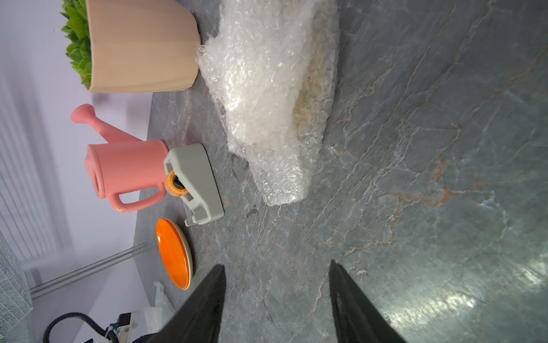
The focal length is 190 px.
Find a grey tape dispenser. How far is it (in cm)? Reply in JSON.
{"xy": [196, 180], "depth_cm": 28.2}
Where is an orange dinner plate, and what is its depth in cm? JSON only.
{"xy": [174, 256], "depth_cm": 44.2}
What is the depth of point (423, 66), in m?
0.123
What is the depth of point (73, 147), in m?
0.434
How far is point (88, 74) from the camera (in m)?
0.223
